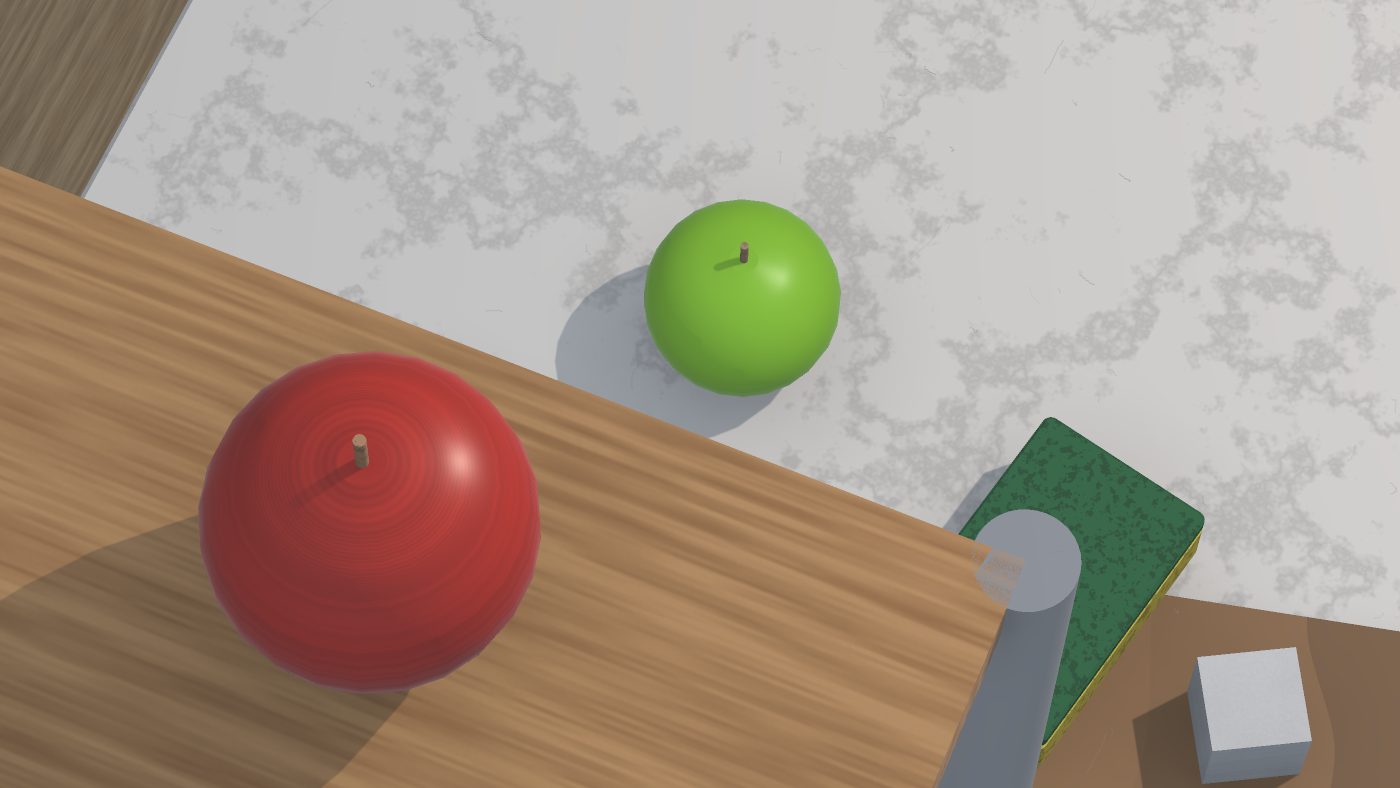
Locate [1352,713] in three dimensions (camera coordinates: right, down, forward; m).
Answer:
(0.201, 0.098, 1.537)

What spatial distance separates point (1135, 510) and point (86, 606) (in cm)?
61.9

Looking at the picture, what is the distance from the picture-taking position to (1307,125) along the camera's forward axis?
5.316 feet

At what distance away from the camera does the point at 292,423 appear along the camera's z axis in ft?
3.032

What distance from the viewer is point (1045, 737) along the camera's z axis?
150.5 cm

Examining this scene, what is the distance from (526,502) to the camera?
93.4cm

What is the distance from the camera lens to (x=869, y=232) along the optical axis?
160.3cm

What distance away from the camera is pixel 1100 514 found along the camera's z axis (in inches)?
60.38

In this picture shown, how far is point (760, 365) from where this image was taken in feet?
5.054

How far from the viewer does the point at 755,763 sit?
37.73 inches

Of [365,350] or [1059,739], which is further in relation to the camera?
[1059,739]

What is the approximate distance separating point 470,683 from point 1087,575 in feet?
1.917

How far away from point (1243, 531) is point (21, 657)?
670mm

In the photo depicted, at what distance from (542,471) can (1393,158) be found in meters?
0.689

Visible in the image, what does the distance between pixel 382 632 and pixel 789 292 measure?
62.6 centimetres

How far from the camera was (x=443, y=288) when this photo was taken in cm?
159.3

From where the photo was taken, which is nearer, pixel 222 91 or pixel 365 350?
pixel 365 350

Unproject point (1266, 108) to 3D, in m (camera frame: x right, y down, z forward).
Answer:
(0.184, -0.093, 1.622)

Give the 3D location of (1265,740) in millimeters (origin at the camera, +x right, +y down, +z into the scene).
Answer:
(170, 104, 1501)

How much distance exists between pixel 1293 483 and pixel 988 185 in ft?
0.457

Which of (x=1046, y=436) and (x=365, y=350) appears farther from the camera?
(x=1046, y=436)
